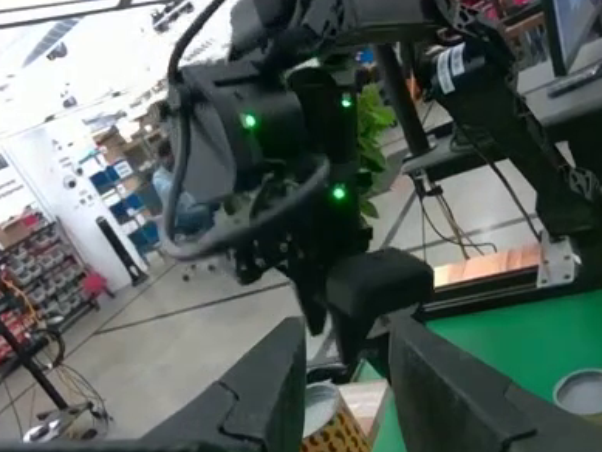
- estimated 3D distance, the spot at pixel (421, 446) to the spot at pixel (36, 107): 5.46 m
- sensor-to-spot at pixel (36, 107) distance: 4.78 m
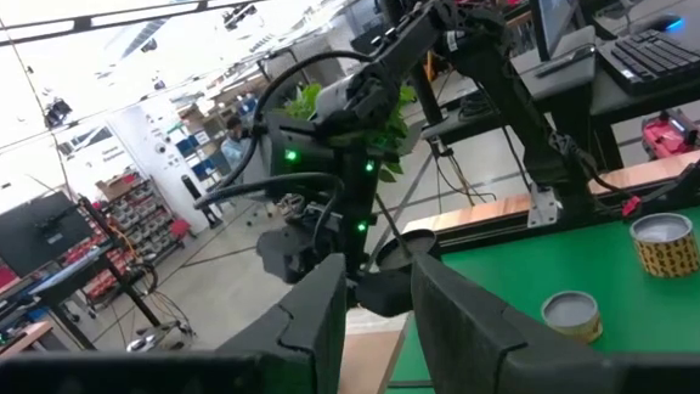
- estimated 3D distance, the spot at pixel (83, 246) to the spot at pixel (519, 282): 3.17 m
- sensor-to-spot at pixel (83, 246) distance: 2.86 m
